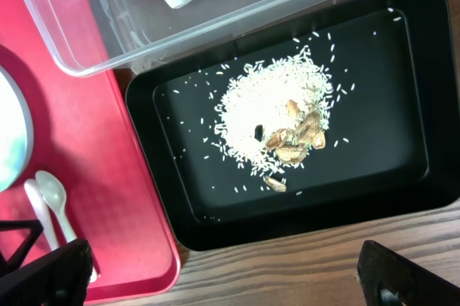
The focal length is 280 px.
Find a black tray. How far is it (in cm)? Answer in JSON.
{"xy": [394, 173], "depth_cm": 27.3}
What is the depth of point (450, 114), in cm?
22.5
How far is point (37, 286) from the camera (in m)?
0.068
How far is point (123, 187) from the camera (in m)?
0.326
